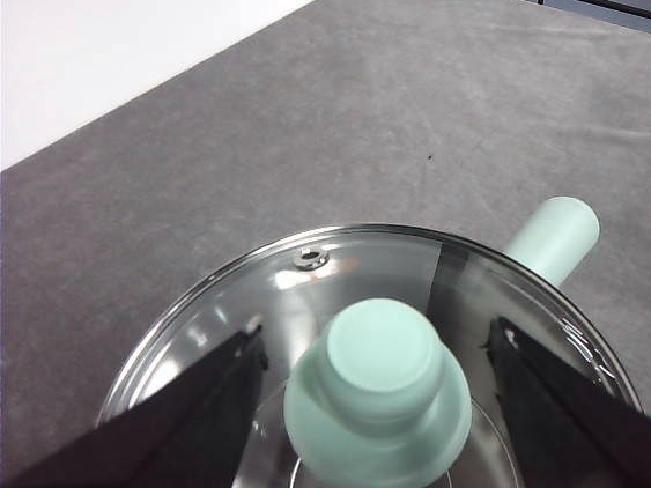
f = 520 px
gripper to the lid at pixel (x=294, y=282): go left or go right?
left
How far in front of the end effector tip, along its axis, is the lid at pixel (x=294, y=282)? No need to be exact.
about 8 centimetres
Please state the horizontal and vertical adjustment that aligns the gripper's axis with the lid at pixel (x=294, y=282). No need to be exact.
left by 3 centimetres, down by 3 centimetres
